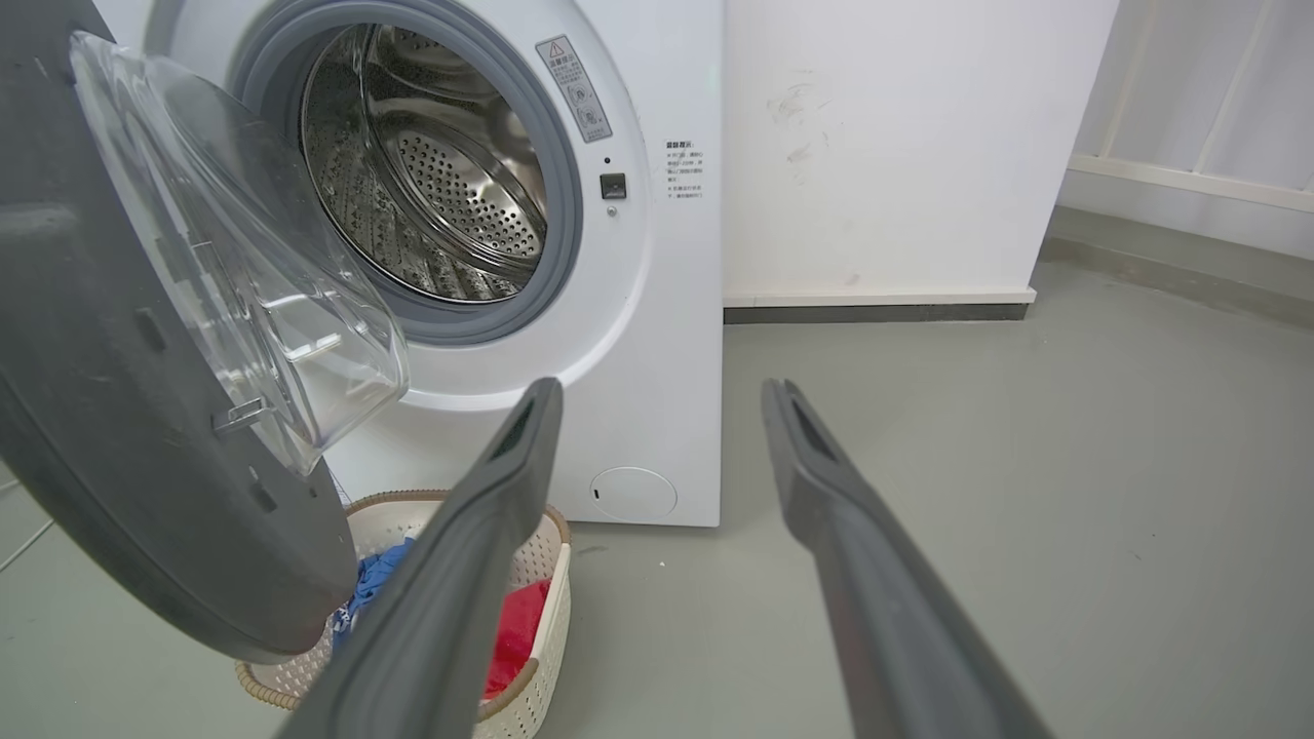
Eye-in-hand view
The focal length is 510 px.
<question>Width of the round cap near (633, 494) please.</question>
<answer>~11.2 centimeters</answer>
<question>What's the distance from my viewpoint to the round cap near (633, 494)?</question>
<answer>~66.1 centimeters</answer>
